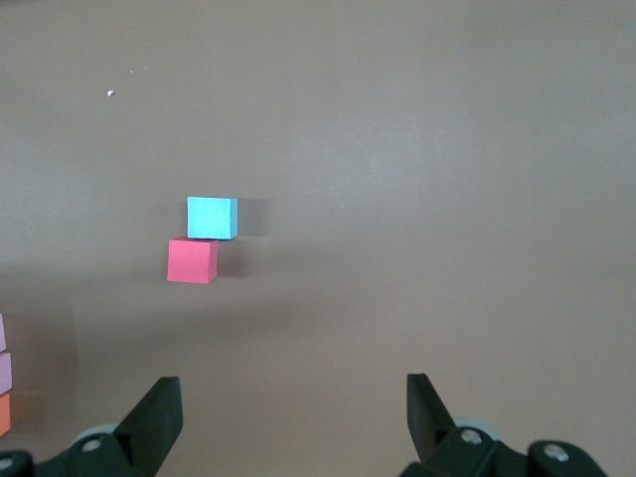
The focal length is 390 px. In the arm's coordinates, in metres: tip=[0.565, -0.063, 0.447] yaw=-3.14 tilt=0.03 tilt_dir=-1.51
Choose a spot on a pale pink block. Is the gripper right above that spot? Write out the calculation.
Pale pink block: at (193, 257)
Where the gripper would land: (311, 254)
Error right in the picture ≈ -0.168 m
Error up in the picture ≈ 0.004 m
Picture right, in the arm's axes = (cos(yaw), sin(yaw)) = (cos(-3.14), sin(-3.14)) = (-1.000, -0.002)
Picture up, in the arm's axes = (-sin(yaw), cos(yaw)) = (0.002, -1.000)
Move = error right · picture right + error up · picture up = -0.168 · (-1.000, -0.002) + 0.004 · (0.002, -1.000) = (0.168, -0.004) m
Target = tip + move = (0.565, -0.063) + (0.168, -0.004) = (0.733, -0.067) m
Length of the move = √(0.168² + (-0.004)²) = 0.168 m
Lined up (within 0.02 m)? 0.168 ≥ 0.02, so no
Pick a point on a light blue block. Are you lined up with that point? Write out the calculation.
Light blue block: at (213, 216)
Where the gripper would land: (311, 254)
Error right in the picture ≈ -0.138 m
Error up in the picture ≈ 0.063 m
Picture right, in the arm's axes = (cos(yaw), sin(yaw)) = (cos(-3.14), sin(-3.14)) = (-1.000, -0.002)
Picture up, in the arm's axes = (-sin(yaw), cos(yaw)) = (0.002, -1.000)
Move = error right · picture right + error up · picture up = -0.138 · (-1.000, -0.002) + 0.063 · (0.002, -1.000) = (0.138, -0.063) m
Target = tip + move = (0.565, -0.063) + (0.138, -0.063) = (0.703, -0.126) m
Length of the move = √(0.138² + (-0.063)²) = 0.152 m
Lined up (within 0.02 m)? 0.152 ≥ 0.02, so no
